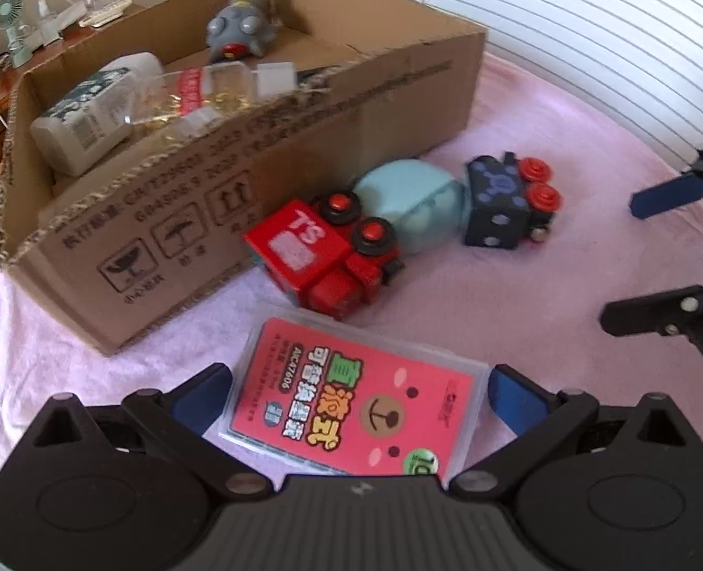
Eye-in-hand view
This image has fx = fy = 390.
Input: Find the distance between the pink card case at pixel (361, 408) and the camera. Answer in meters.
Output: 0.132 meters
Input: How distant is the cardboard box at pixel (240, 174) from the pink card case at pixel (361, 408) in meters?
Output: 0.096 meters
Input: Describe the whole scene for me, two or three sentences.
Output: A black gripper with blue pads has its jaws on either side of a flat pinkish-red pack with a cartoon bear face, lying on a pink cloth. Behind it are a red toy vehicle, a rounded light blue item and a dark toy vehicle with red wheels. An open cardboard box with bottles and a grey toy in it is at the upper left, and part of a second gripper shows at the right edge.
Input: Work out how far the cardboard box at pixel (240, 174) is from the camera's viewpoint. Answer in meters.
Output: 0.140 meters
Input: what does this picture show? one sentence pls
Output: A gripper's view of a pinkish-red bear-face pack between its jaws on a pink cloth, with small toys and an open cardboard box of bottles behind it.
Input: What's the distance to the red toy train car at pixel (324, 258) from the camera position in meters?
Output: 0.152 meters
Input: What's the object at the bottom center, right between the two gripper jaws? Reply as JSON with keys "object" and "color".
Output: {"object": "flat rectangular pack with a cartoon bear face and Chinese text", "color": "pinkish red"}
